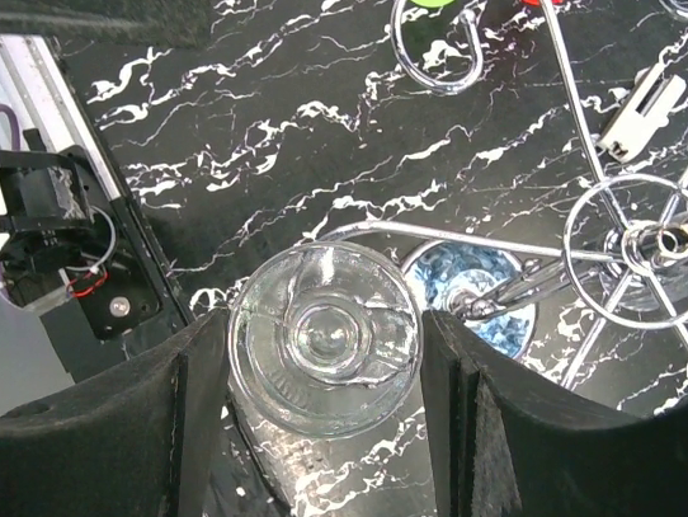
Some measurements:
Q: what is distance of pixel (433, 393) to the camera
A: 12.4 centimetres
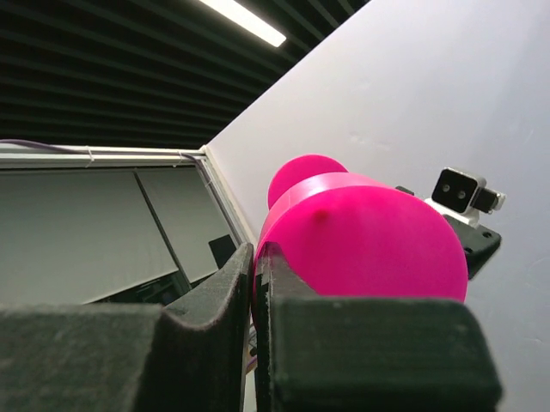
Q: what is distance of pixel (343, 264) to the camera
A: 15.5 centimetres
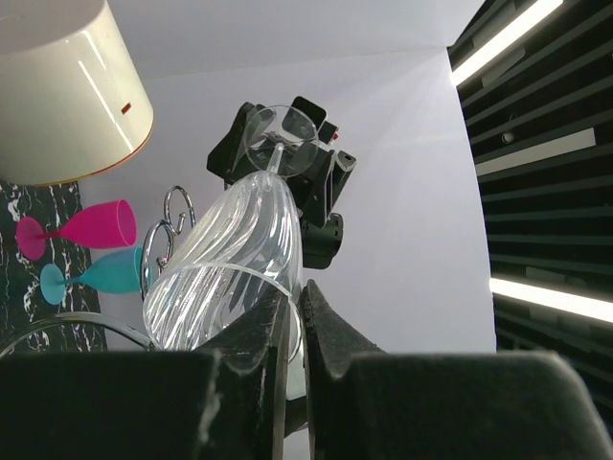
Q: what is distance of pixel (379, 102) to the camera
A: 94.2 centimetres
